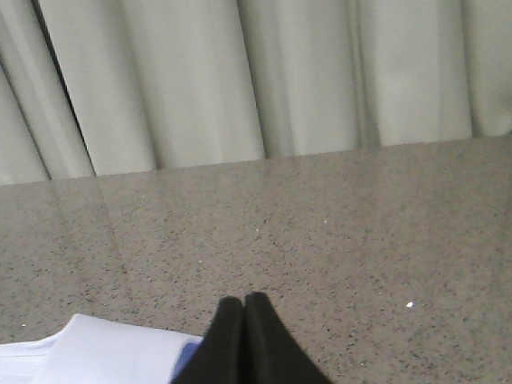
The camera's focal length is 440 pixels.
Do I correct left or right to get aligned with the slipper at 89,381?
I'm going with left.
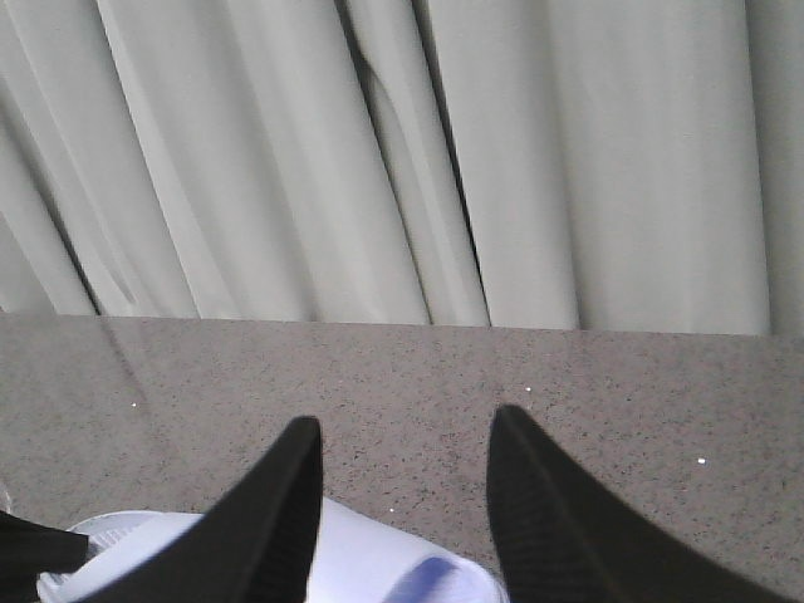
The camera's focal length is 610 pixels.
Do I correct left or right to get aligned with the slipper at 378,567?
I'm going with left.
